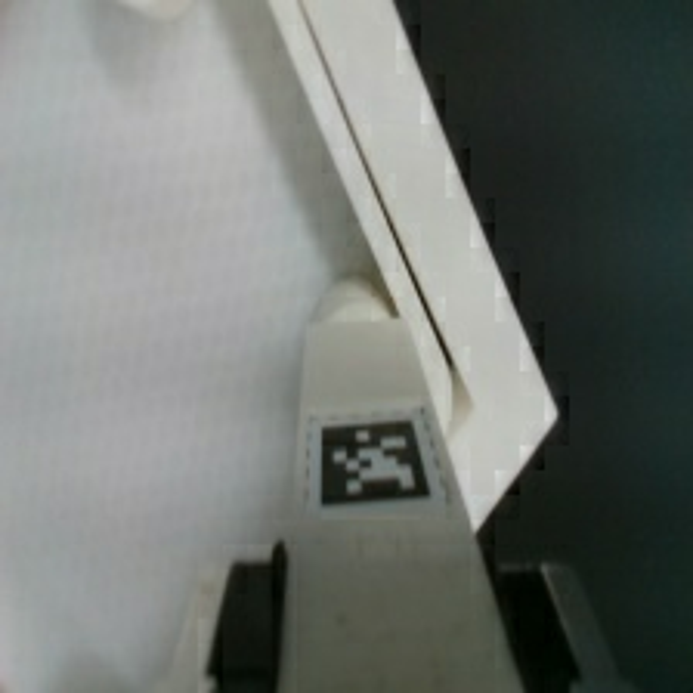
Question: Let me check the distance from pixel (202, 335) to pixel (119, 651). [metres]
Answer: 0.078 metres

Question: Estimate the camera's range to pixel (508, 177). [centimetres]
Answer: 17.4 centimetres

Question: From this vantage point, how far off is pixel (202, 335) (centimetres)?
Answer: 17.4 centimetres

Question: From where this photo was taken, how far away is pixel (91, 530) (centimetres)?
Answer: 18.1 centimetres

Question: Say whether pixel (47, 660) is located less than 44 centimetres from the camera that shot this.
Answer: yes

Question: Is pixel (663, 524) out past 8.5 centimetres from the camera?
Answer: yes

